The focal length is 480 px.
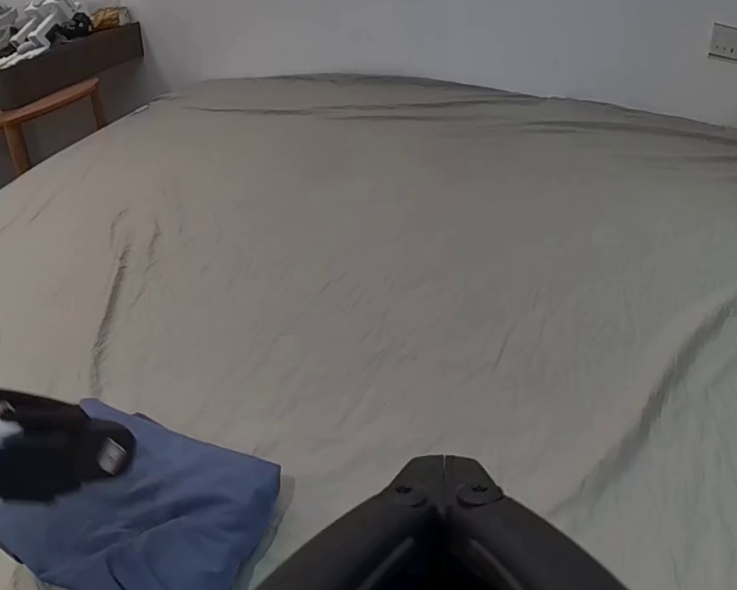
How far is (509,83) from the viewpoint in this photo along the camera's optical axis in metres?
1.253

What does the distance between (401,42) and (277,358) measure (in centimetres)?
113.3

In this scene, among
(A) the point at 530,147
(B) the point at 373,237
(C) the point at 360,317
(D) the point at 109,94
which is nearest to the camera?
(C) the point at 360,317

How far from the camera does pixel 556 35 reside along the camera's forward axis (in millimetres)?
1117

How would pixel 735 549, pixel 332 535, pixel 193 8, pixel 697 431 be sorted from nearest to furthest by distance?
1. pixel 332 535
2. pixel 735 549
3. pixel 697 431
4. pixel 193 8

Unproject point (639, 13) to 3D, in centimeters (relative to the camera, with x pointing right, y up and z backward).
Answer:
(70.3, 75.7, -99.2)

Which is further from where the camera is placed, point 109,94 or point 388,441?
point 109,94

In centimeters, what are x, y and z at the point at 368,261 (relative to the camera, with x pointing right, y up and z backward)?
(0.0, 4.5, -64.5)

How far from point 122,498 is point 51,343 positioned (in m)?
0.288

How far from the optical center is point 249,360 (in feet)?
1.697

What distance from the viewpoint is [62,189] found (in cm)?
92.4

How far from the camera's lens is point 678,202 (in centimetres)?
72.7

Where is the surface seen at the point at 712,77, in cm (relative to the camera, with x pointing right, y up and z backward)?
(94.7, 60.6, -100.8)

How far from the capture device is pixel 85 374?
50.5cm

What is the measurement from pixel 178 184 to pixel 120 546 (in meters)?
0.707

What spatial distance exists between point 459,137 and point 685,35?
74.6cm

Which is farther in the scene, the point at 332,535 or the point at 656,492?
the point at 656,492

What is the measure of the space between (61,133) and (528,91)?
6.427 ft

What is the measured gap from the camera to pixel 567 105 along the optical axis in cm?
115.4

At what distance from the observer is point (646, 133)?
3.269 ft

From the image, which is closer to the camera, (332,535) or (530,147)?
(332,535)

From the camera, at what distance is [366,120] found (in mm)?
1091

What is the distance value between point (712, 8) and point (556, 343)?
1147 mm
